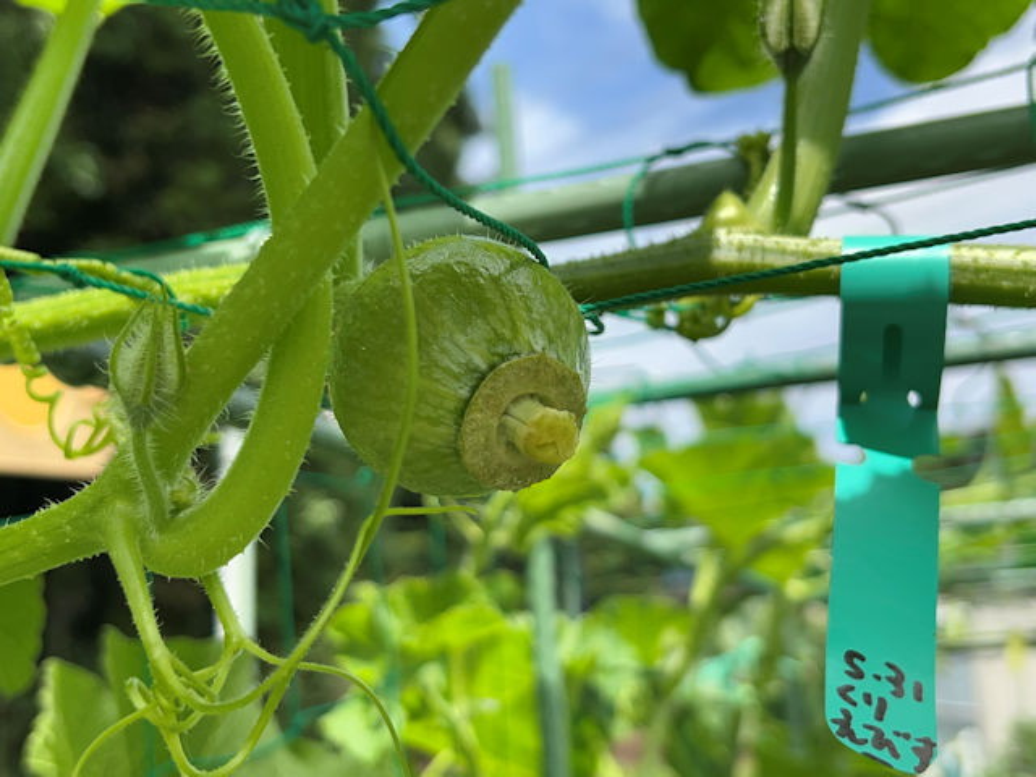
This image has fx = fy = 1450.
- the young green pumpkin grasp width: 0.048m.
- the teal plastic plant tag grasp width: 0.020m.
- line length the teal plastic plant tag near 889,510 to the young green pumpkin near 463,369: 0.095m.
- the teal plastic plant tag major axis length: 0.105m.
